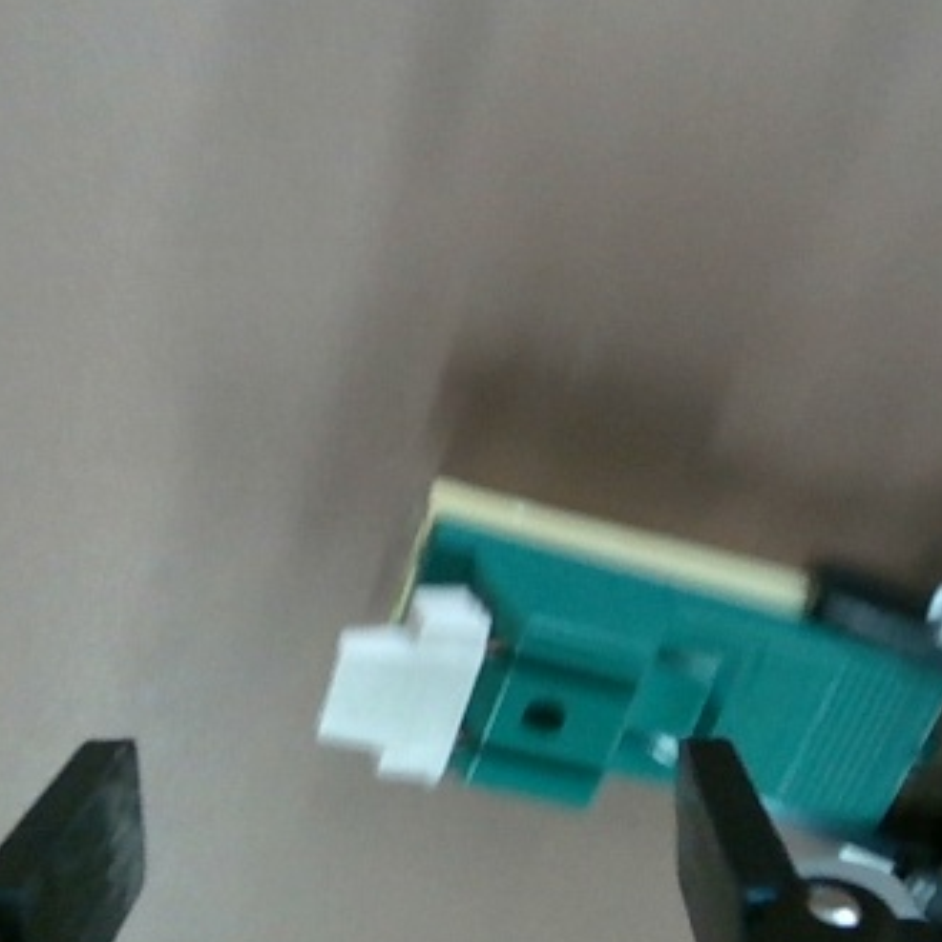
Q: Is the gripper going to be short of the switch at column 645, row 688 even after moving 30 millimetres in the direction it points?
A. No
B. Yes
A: B. Yes
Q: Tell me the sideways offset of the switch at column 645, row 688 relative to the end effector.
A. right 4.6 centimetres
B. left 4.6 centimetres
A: A. right 4.6 centimetres
